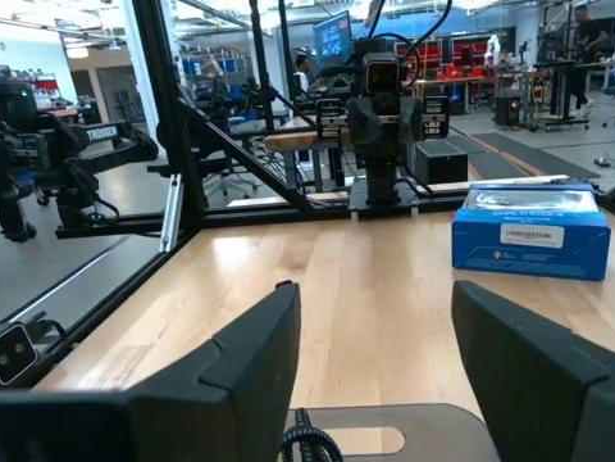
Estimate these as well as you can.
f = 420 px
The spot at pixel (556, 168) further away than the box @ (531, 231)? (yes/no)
yes
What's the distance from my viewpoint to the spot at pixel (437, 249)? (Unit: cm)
56.2 cm
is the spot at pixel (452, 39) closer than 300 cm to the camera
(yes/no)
no
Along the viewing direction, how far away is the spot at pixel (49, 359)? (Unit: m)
0.429 m
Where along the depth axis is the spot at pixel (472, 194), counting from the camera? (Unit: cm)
56.1 cm
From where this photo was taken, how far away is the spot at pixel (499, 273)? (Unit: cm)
47.9 cm
